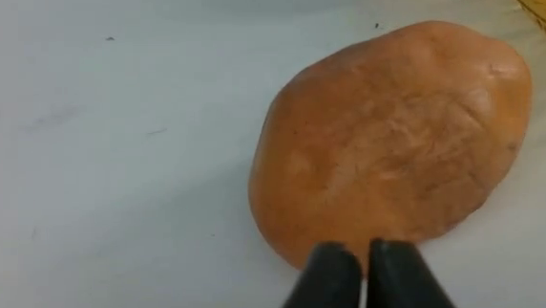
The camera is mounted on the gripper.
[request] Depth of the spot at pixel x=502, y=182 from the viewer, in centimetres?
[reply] ~28.7 cm
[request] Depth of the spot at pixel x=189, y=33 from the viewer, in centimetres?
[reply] ~36.7 cm
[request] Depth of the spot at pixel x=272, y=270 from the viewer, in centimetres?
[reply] ~27.7 cm
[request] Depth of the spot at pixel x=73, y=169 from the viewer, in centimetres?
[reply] ~32.0 cm
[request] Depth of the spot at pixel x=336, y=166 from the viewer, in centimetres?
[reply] ~23.7 cm
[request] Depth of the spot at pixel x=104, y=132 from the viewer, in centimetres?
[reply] ~33.2 cm
